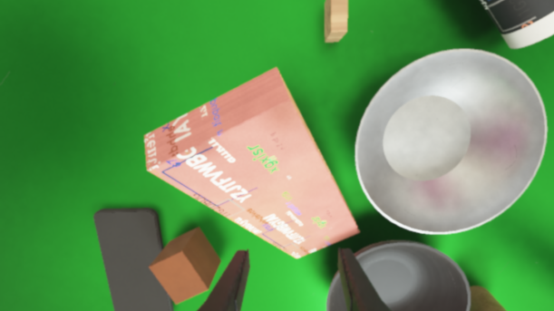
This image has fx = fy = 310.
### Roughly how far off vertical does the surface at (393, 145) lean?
approx. 90 degrees

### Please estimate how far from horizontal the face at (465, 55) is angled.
approx. 71 degrees

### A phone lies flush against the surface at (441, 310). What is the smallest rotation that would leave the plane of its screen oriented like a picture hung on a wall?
approx. 36 degrees

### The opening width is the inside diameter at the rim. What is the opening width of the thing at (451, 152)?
approx. 15.7 centimetres

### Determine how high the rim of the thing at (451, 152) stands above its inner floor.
approx. 4.9 centimetres

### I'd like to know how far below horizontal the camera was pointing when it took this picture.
approx. 77 degrees

